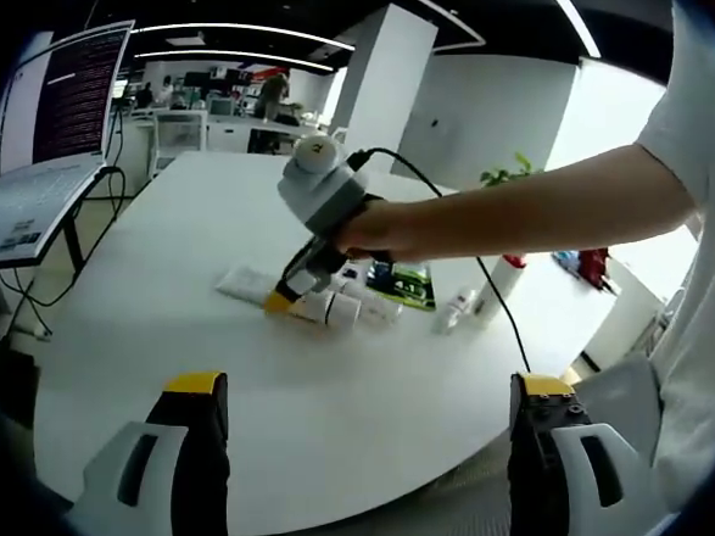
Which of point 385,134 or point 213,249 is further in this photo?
point 385,134

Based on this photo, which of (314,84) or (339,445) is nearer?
(339,445)

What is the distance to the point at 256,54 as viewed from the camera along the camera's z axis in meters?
4.031

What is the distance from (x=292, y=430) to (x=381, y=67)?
10.428 ft

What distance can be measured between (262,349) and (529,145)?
295.5cm

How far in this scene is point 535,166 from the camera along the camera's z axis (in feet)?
6.671

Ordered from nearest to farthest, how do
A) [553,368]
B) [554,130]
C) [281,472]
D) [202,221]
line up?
[281,472], [553,368], [202,221], [554,130]

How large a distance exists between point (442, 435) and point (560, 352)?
1.137ft

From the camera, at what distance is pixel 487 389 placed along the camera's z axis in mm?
278

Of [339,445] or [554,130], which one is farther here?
[554,130]

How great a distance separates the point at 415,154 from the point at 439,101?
905 mm

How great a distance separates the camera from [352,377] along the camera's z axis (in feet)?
0.854

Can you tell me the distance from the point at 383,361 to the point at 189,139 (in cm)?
195.8

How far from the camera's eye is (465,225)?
18.9cm

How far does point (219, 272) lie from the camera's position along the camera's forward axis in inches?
13.33

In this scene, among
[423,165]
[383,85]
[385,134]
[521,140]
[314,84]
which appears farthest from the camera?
[314,84]

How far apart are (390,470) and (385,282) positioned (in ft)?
0.973

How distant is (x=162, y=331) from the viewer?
0.225 metres

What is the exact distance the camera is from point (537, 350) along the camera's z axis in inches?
14.30

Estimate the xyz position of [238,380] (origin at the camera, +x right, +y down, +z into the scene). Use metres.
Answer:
(-0.118, 0.111, 0.217)

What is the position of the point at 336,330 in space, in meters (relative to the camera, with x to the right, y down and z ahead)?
(-0.026, 0.077, 0.311)

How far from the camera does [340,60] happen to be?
4.614 meters

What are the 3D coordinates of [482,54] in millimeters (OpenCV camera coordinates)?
(1645, -2859, 2236)
